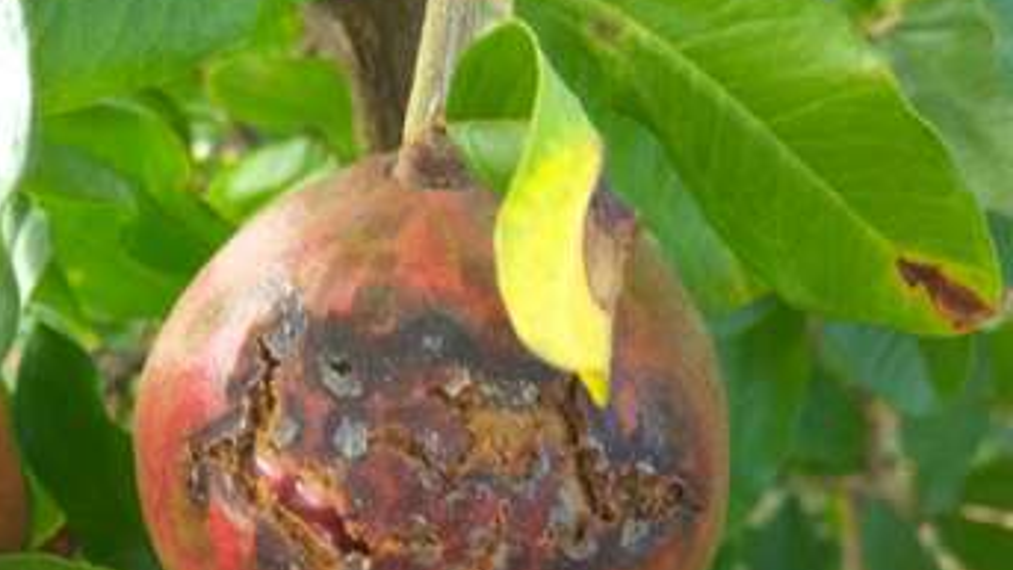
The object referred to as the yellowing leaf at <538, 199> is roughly 39 mm long.
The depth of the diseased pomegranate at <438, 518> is 341 mm.
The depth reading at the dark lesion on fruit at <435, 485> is 340 mm.
